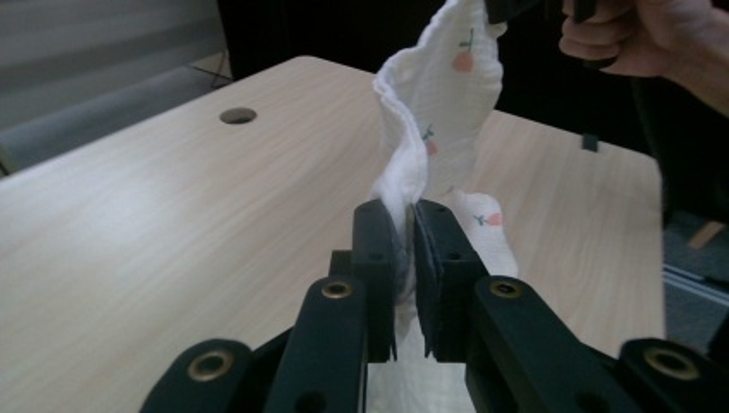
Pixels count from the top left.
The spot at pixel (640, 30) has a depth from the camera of 27.5 centimetres.
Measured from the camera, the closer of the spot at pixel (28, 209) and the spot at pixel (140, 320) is the spot at pixel (140, 320).
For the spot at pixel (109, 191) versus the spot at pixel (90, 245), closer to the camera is the spot at pixel (90, 245).
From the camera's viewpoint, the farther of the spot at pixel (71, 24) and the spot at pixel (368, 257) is the spot at pixel (71, 24).
